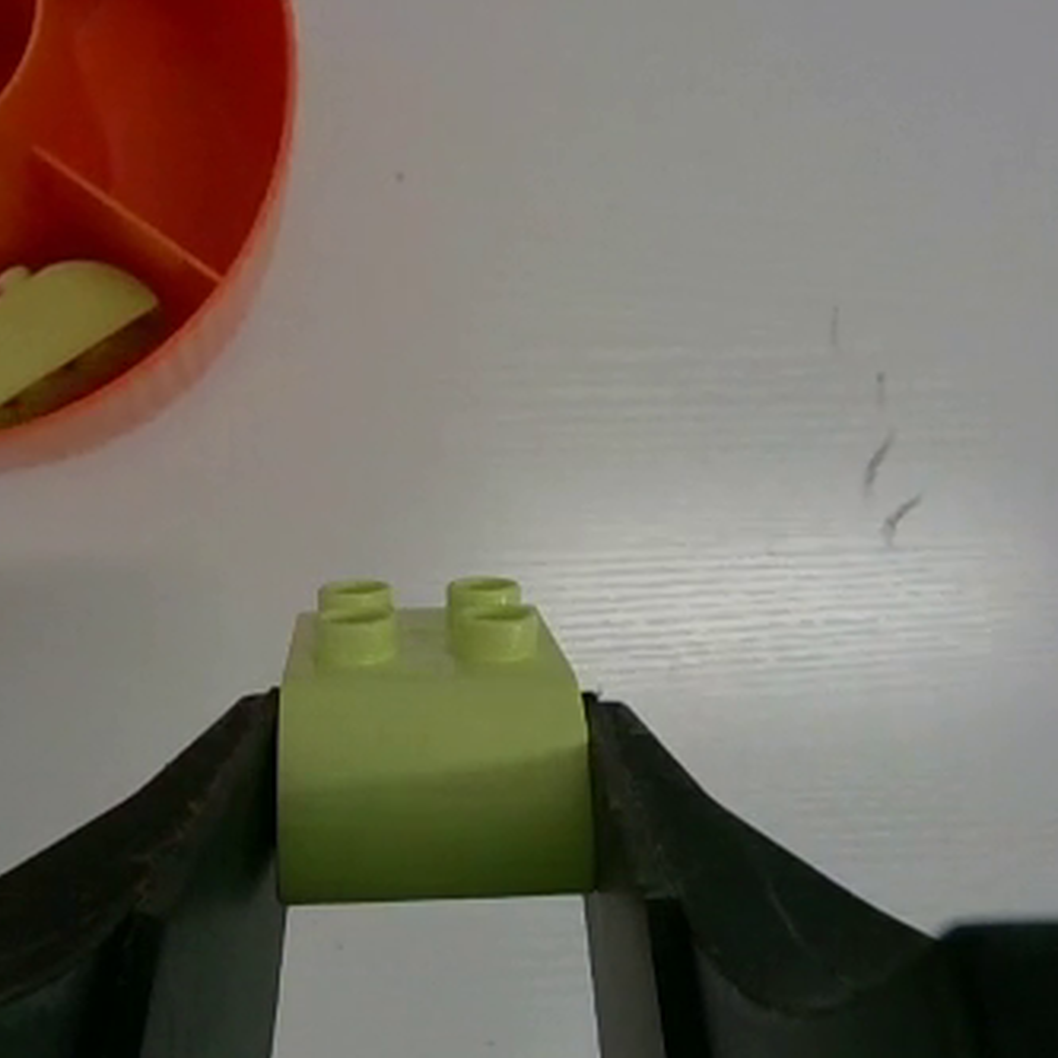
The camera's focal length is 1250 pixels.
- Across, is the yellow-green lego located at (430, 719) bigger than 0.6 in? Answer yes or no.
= Yes
